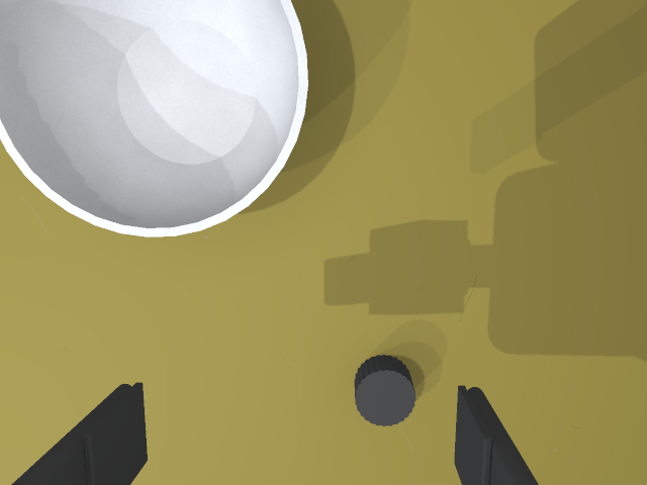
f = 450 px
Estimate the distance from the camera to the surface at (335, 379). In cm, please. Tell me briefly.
20 cm, roughly.
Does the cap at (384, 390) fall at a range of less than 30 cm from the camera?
Yes
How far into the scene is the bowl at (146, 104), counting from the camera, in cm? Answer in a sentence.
That's 19 cm.
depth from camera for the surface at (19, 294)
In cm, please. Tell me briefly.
21 cm or so.
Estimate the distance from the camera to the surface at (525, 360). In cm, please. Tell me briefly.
About 20 cm from the camera.
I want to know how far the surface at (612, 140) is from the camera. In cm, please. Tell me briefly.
Estimated at 18 cm.
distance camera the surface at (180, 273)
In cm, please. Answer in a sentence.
The surface at (180, 273) sits about 20 cm away.
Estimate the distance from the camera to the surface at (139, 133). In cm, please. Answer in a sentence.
That's 19 cm.
